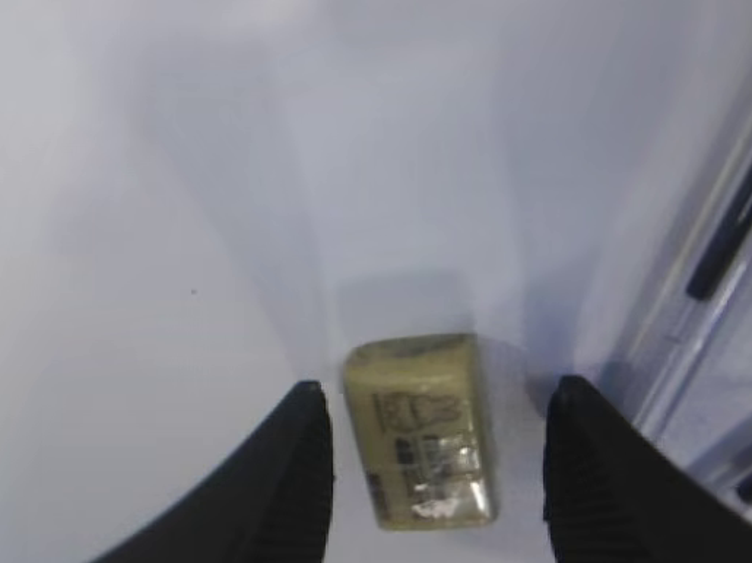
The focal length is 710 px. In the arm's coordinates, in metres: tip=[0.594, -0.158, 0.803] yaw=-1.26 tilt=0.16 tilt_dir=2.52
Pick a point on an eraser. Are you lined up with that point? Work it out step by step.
Eraser: pixel (419, 428)
Spot straight below the gripper: (432, 399)
Gap right in the picture: about -0.002 m
Gap up in the picture: about -0.003 m
Picture right, in the arm's axes = (cos(yaw), sin(yaw)) = (cos(-1.26), sin(-1.26)) = (0.306, -0.952)
Picture up, in the arm's axes = (-sin(yaw), cos(yaw)) = (0.952, 0.306)
Move = gap right * picture right + gap up * picture up = -0.002 * (0.306, -0.952) + (-0.003) * (0.952, 0.306) = (-0.003, 0.001) m
Target = tip + move = (0.594, -0.158) + (-0.003, 0.001) = (0.591, -0.157) m
Length of the move = sqrt((-0.003)^2 + 0.001^2) = 0.003 m
Lined up (within 0.02 m)? 0.003 < 0.02, so yes
